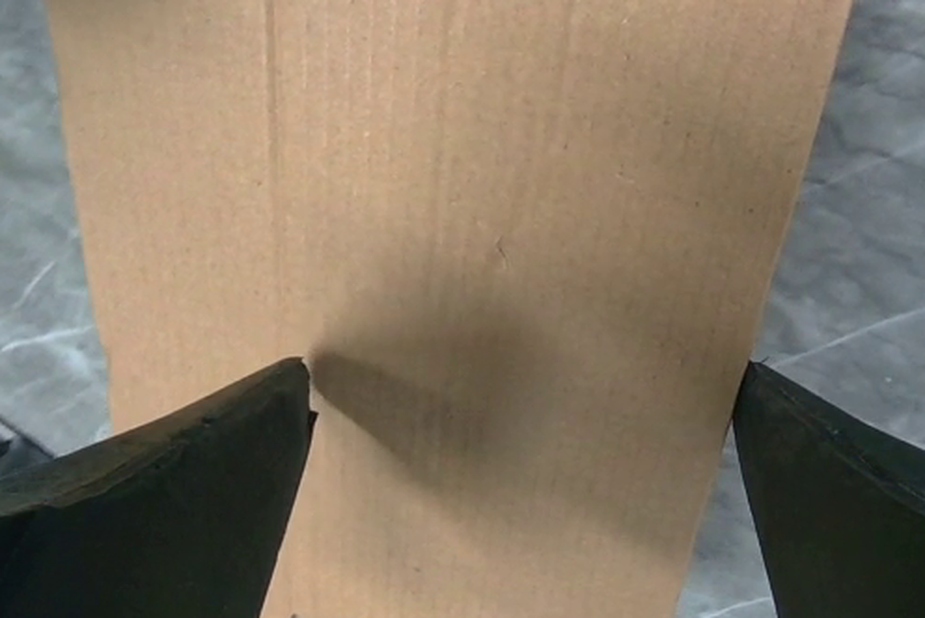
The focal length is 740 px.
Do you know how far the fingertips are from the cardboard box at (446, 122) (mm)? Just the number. 53
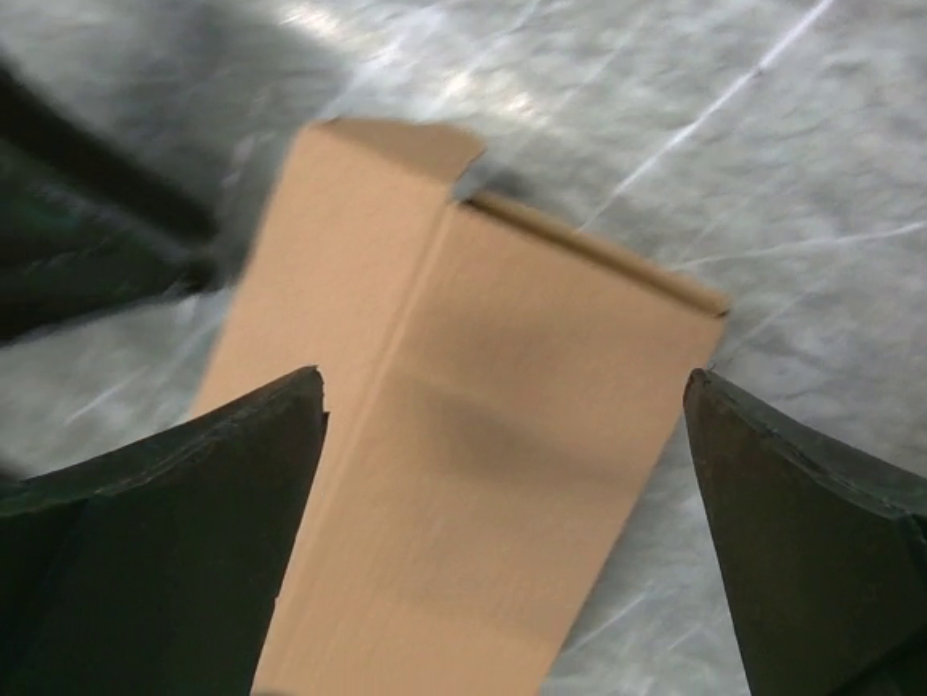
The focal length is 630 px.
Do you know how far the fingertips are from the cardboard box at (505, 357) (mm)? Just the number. 41
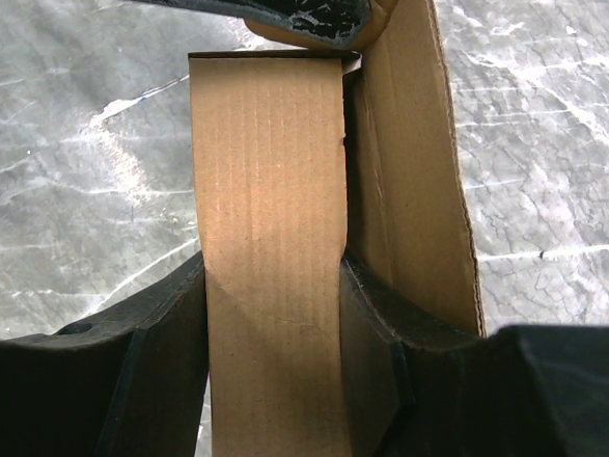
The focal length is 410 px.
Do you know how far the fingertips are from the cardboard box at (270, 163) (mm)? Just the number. 41
